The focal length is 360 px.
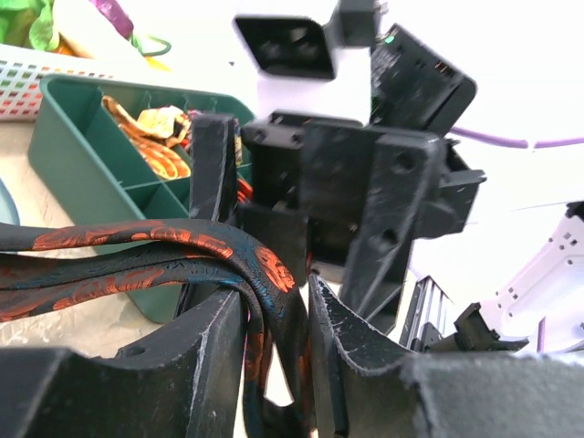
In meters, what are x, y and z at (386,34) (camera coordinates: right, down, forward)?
(0.051, -0.109, 0.205)

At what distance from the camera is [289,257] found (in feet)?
0.643

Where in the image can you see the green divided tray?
(83, 155)

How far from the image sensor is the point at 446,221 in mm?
177

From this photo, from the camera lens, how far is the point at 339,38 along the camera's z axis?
0.150 meters

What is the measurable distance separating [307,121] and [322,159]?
0.022 meters

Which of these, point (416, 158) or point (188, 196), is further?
point (188, 196)

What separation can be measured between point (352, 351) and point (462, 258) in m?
0.838

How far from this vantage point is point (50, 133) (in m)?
0.295

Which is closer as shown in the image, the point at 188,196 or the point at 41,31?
the point at 41,31

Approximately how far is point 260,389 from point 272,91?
0.445ft

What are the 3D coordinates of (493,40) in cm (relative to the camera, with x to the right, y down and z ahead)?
(38.0, -35.3, 68.4)

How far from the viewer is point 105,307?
296mm

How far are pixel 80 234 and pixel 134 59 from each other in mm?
355

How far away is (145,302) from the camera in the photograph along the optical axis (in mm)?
304

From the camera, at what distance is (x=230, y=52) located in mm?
862

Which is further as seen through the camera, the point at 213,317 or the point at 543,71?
the point at 543,71

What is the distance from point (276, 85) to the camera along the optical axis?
0.577 feet
